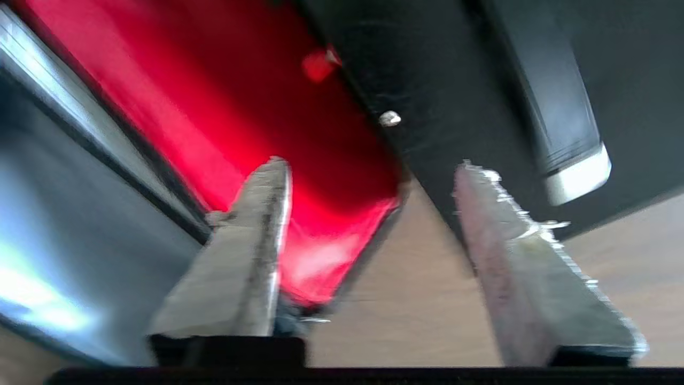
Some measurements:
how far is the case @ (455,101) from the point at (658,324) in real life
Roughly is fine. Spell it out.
four hundred eighty-five millimetres

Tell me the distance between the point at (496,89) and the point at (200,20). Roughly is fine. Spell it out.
two hundred two millimetres

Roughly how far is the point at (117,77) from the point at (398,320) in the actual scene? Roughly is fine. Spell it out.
four hundred twelve millimetres

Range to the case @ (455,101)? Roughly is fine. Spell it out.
one hundred ninety-nine millimetres

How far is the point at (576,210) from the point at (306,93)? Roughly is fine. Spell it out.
two hundred fifteen millimetres

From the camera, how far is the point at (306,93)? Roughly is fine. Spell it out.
two hundred eighty-seven millimetres

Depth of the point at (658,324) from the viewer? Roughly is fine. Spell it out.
four hundred forty-seven millimetres

